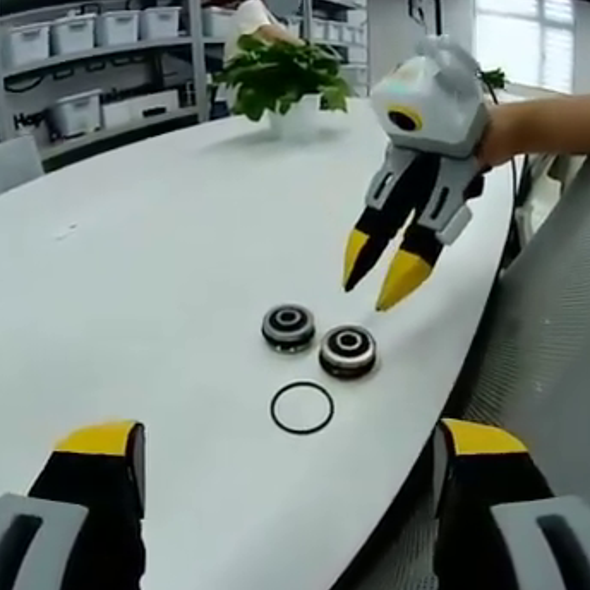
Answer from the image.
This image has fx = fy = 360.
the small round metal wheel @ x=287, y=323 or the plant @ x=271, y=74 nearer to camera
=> small round metal wheel
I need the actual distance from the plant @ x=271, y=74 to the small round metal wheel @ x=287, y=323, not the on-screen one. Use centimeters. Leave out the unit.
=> 76.9
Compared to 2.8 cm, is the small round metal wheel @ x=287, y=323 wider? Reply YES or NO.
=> YES
